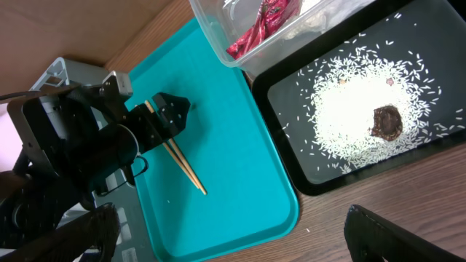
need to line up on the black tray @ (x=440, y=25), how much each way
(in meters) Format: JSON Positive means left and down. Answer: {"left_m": -0.250, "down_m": -0.068}
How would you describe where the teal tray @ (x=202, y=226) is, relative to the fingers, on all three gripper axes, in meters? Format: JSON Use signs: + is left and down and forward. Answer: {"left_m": 0.052, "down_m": 0.260, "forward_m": 0.238}
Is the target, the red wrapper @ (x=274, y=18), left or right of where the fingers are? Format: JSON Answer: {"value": "right"}
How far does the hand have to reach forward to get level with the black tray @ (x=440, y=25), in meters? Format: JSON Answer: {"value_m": 0.237}
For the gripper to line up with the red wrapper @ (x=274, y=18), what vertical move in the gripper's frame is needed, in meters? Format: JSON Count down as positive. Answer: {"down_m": -0.076}
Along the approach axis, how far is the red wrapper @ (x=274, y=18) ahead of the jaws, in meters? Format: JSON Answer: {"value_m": 0.284}
